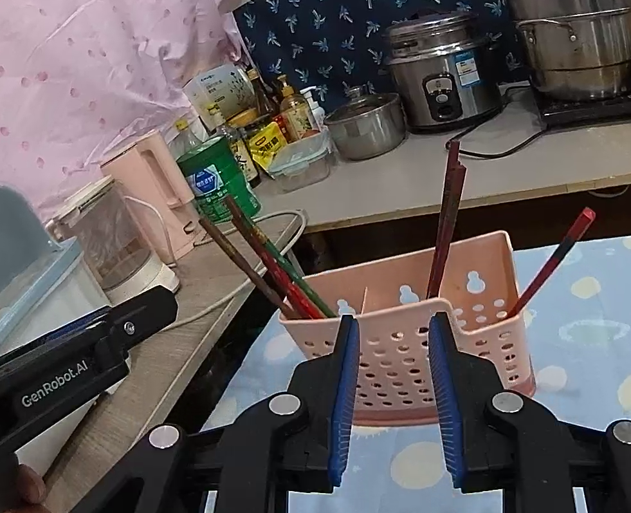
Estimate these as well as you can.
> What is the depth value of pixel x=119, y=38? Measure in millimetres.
791 millimetres
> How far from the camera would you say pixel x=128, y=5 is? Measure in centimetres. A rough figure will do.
82 centimetres
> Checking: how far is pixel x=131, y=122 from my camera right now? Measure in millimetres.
844 millimetres
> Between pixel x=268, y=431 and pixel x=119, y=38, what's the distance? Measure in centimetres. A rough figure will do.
103 centimetres
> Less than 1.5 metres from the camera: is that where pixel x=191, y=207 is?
yes
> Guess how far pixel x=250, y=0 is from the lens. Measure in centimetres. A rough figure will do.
107 centimetres
